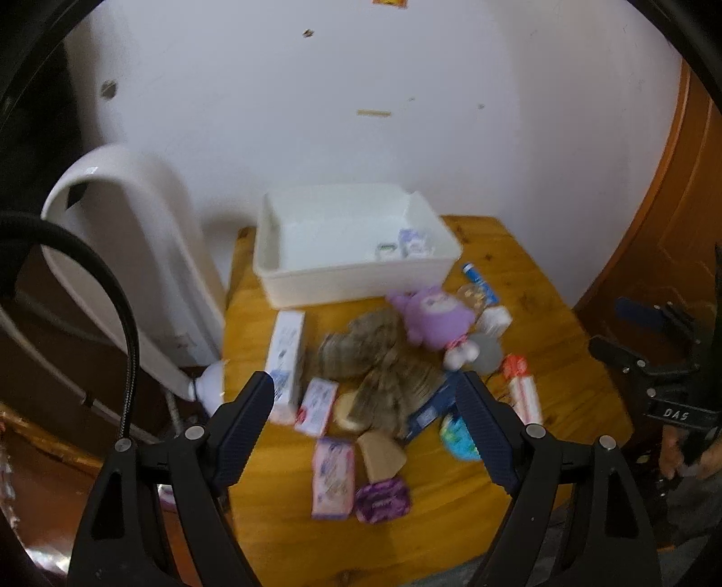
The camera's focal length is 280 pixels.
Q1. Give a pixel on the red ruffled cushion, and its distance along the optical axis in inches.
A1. This image doesn't seem to have a red ruffled cushion in it.

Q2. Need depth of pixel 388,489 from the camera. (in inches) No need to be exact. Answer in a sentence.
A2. Pixel 388,489 sits about 10 in away.

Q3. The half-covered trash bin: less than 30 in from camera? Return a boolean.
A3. I don't see the half-covered trash bin anywhere in the frame.

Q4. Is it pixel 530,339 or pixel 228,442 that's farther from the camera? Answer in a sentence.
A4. Pixel 530,339 lies farther out.

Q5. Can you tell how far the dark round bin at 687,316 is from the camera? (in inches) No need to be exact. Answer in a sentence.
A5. I can't find the dark round bin in this picture.

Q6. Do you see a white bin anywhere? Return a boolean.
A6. True

